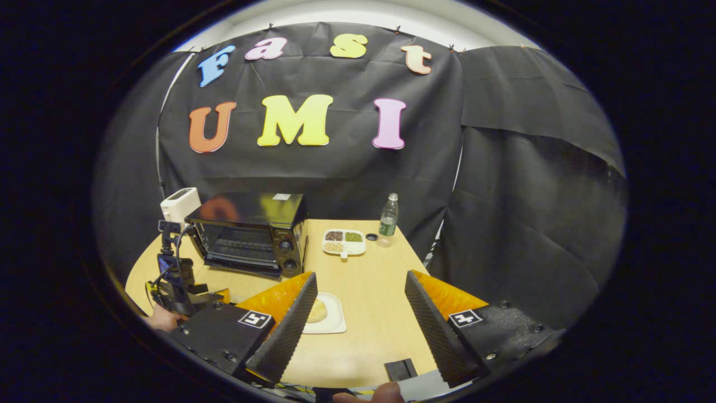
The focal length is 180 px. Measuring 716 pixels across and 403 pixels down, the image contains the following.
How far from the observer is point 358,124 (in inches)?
31.11

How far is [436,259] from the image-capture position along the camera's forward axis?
3.465 ft

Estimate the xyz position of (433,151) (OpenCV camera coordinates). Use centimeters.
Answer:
(41.2, -33.9, 89.2)

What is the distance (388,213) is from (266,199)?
398mm

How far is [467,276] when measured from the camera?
77.6 cm

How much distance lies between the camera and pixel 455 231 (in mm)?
924

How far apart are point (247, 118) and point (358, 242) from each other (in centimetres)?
84.6

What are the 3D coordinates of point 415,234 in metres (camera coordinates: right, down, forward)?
(0.353, 0.205, 1.070)

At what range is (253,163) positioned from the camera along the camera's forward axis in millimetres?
754

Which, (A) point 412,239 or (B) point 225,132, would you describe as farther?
(A) point 412,239

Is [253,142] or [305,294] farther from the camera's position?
[253,142]

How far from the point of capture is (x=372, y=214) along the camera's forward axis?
962 mm

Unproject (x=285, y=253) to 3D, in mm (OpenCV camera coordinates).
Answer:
(-187, 138, 409)

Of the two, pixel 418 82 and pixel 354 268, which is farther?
pixel 418 82

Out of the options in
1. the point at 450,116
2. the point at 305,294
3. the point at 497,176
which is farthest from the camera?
the point at 450,116

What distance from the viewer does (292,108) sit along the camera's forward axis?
2.312ft

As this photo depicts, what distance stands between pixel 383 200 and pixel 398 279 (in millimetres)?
540

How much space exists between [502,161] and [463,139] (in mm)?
340

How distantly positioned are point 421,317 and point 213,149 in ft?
3.463

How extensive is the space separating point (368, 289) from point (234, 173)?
0.855 m

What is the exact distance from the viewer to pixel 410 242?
107.6 cm

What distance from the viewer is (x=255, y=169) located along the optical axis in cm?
76.9

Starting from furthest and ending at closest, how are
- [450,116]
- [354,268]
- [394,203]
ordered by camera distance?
[450,116], [394,203], [354,268]
